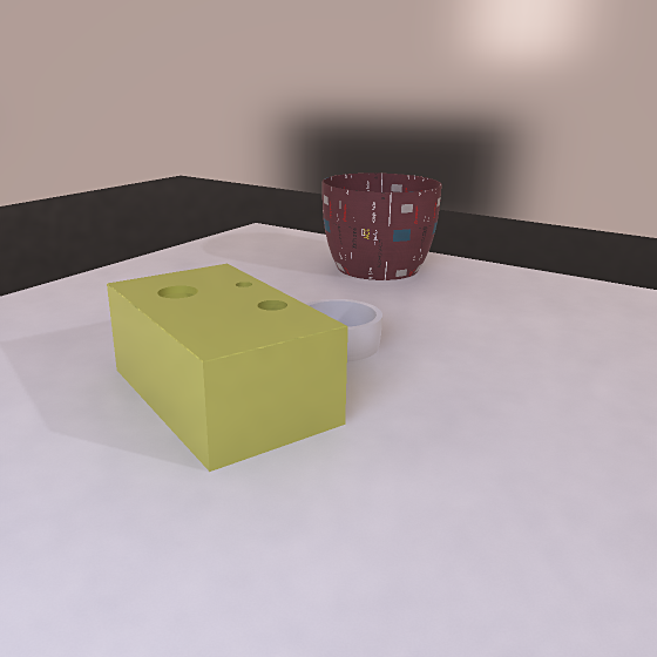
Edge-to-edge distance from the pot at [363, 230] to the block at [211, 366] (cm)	18.3
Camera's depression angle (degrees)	22
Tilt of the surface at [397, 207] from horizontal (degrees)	89
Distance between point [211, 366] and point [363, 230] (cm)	33.3
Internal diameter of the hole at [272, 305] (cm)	1.8
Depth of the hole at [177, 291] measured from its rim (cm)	0.5
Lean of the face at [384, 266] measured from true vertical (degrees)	21
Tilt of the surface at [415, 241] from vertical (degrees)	10
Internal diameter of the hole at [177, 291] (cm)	2.5
